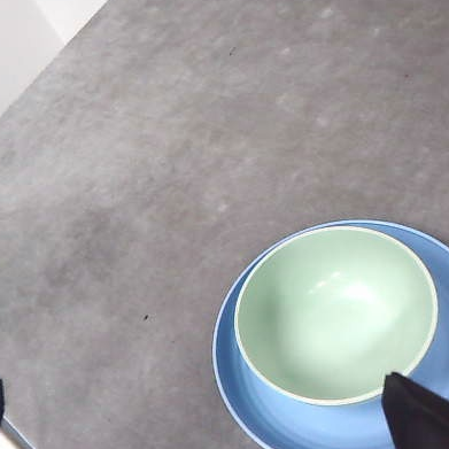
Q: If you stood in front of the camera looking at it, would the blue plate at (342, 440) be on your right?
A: no
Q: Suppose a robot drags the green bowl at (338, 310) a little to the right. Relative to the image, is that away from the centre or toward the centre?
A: away from the centre
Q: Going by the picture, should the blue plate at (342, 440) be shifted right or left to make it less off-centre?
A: left
